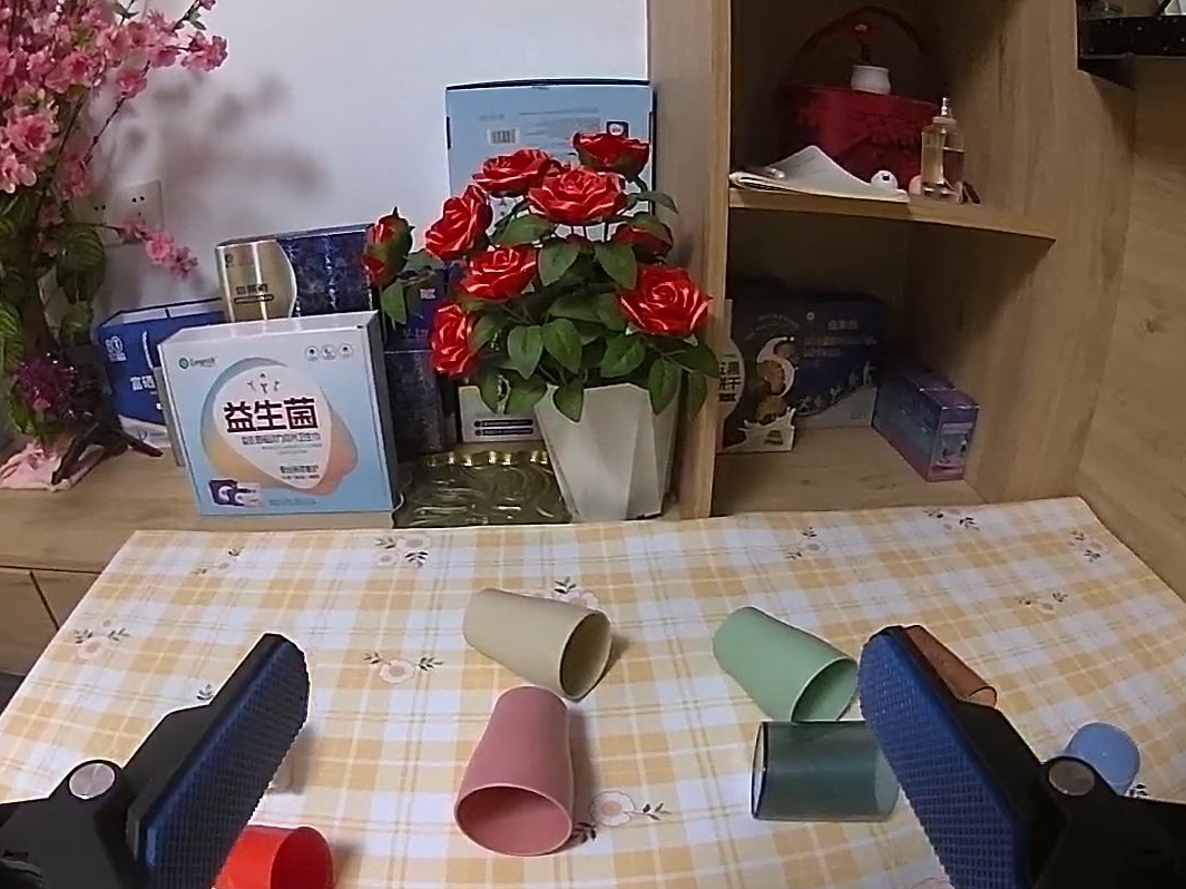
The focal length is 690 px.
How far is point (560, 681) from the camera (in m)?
0.511
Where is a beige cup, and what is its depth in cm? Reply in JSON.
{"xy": [549, 641], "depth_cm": 48.2}
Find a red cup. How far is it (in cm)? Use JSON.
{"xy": [283, 871], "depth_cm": 31.6}
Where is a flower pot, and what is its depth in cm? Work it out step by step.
Position in the image: (611, 459)
Edges: (551, 459), (673, 445)
Size in the image = sqrt((673 - 551)^2 + (459 - 445)^2) = 123 px
Actual size ≈ 13.3 cm
Distance = focal length * actual size / size in the image = 690 * 13.3 / 123 = 74.6 cm
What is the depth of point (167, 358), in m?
0.712
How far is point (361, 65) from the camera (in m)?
0.843
